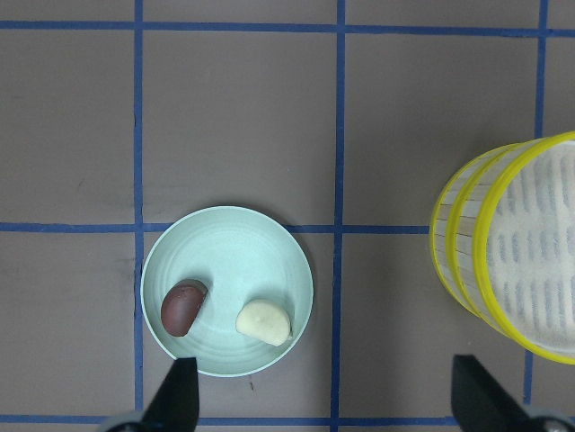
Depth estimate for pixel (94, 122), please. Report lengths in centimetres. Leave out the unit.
49.7

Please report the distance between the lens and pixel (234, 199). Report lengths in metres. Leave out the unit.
0.503

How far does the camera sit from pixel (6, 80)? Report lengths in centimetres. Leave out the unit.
49.3

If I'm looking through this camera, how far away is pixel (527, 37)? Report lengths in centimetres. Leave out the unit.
50.0

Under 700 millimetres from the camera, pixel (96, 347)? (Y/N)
Y

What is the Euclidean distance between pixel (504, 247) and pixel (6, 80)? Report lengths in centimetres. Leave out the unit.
58.6

